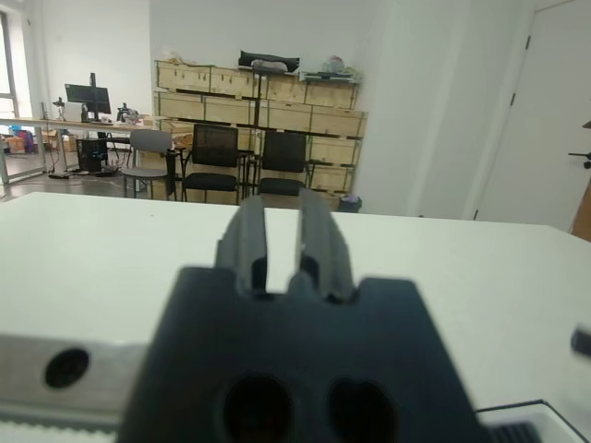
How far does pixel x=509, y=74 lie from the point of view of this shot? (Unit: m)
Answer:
2.07 metres
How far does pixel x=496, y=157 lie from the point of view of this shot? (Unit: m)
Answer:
2.21 metres
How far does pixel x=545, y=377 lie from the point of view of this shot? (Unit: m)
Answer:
0.25 metres
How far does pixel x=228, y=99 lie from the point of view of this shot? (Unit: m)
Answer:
2.86 metres
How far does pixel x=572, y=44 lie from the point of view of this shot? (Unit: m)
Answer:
1.57 metres
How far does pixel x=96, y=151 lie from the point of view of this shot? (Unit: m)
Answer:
3.51 metres
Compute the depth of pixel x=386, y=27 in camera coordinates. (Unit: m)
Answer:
2.25 metres
